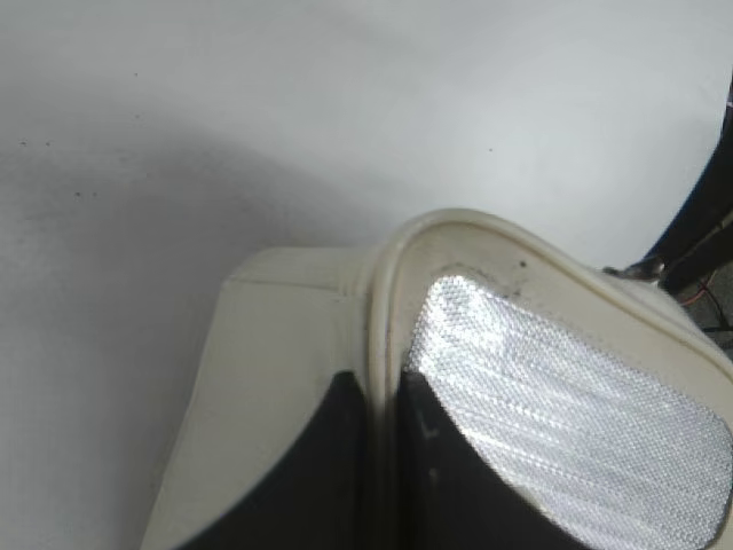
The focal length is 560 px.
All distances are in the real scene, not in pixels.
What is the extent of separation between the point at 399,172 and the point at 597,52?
0.16m

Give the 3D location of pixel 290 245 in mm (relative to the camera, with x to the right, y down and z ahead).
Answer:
(-40, -6, 278)

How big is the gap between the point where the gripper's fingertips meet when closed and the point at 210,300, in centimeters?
16.5

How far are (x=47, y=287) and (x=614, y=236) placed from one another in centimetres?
31.4

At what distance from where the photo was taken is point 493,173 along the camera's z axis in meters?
0.32

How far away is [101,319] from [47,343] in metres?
0.02

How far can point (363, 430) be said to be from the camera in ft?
0.32

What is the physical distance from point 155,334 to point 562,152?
250 millimetres

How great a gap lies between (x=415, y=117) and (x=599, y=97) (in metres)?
0.13

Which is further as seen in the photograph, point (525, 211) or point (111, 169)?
point (525, 211)

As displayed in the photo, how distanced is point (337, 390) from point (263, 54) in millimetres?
216

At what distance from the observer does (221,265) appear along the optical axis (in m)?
0.27

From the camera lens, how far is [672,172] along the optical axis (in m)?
0.38

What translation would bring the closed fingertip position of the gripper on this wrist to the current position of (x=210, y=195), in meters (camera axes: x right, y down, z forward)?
(-0.078, -0.062, 0.146)

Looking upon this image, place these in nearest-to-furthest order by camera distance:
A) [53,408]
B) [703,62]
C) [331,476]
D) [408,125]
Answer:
[331,476], [53,408], [408,125], [703,62]

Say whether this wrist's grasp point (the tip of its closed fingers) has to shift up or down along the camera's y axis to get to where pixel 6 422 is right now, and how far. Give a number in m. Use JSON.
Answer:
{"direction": "down", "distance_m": 0.036}

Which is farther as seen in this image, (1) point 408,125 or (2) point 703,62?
(2) point 703,62

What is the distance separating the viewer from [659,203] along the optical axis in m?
0.37

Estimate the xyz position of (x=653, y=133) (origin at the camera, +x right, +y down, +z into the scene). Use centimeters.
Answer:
(18.5, -8.2, 37.0)

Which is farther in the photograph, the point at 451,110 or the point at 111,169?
the point at 451,110

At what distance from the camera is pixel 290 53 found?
281mm

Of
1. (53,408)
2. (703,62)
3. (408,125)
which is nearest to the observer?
(53,408)

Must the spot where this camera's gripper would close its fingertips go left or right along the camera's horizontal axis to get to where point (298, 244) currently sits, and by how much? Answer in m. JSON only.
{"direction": "left", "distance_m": 0.038}

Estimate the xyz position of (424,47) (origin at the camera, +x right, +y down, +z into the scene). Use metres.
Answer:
(0.030, -0.116, 0.311)

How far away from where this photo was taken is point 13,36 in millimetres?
241

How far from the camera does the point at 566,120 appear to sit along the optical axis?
0.34 meters

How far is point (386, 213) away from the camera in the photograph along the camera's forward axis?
299mm
